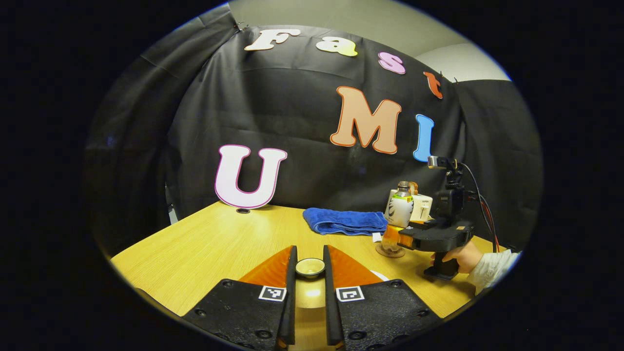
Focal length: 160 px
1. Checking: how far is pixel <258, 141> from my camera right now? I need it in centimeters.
about 63.0 centimeters
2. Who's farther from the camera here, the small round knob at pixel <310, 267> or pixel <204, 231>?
pixel <204, 231>
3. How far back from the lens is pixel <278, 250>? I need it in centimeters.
about 32.4 centimeters
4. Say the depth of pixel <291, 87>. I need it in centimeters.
about 57.6 centimeters
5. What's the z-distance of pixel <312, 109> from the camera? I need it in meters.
about 0.602 meters
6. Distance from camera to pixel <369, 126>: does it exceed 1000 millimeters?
no
